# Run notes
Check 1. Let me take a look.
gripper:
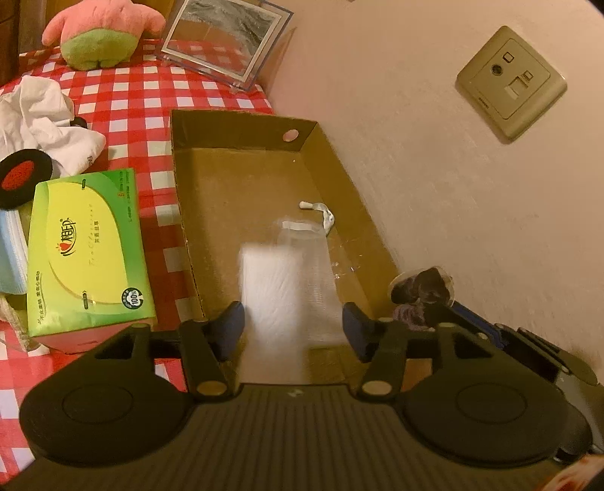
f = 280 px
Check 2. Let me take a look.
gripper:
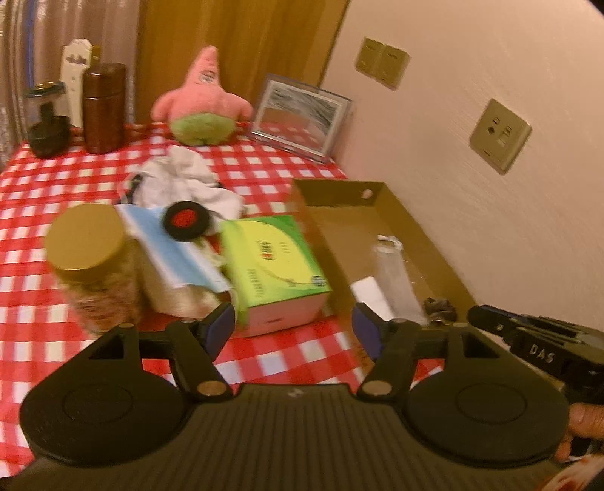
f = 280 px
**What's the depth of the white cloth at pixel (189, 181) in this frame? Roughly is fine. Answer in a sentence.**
The distance from the camera to the white cloth at pixel (189, 181) is 420 mm.

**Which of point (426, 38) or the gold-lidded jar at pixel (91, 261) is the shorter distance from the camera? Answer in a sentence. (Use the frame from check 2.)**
In the comparison between point (426, 38) and the gold-lidded jar at pixel (91, 261), the closer to the camera is the gold-lidded jar at pixel (91, 261).

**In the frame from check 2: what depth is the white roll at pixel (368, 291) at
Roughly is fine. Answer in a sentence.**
Relative to the camera, the white roll at pixel (368, 291) sits at a depth of 379 mm.

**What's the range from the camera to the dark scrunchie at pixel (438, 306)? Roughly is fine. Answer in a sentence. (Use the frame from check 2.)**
The dark scrunchie at pixel (438, 306) lies at roughly 395 mm from the camera.

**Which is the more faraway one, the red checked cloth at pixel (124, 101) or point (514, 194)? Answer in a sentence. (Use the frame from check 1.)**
Comparing point (514, 194) and the red checked cloth at pixel (124, 101), the more distant object is the red checked cloth at pixel (124, 101).

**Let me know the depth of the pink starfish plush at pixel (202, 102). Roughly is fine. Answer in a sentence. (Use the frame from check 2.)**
Measured from the camera, the pink starfish plush at pixel (202, 102) is 534 mm away.

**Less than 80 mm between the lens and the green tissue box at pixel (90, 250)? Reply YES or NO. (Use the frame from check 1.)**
NO

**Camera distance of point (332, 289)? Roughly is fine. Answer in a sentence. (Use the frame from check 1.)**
The z-distance from the camera to point (332, 289) is 315 mm.

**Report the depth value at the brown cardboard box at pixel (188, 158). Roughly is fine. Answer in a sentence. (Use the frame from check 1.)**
From where the picture was taken, the brown cardboard box at pixel (188, 158) is about 332 mm away.

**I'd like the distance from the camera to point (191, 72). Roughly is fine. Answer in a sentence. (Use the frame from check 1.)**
Point (191, 72) is at a depth of 441 mm.

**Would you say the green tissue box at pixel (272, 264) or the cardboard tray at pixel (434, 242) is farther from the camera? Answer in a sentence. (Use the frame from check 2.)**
Comparing the green tissue box at pixel (272, 264) with the cardboard tray at pixel (434, 242), the object at greater depth is the cardboard tray.

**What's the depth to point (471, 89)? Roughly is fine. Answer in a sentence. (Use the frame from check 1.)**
From the lens, point (471, 89) is about 198 mm away.

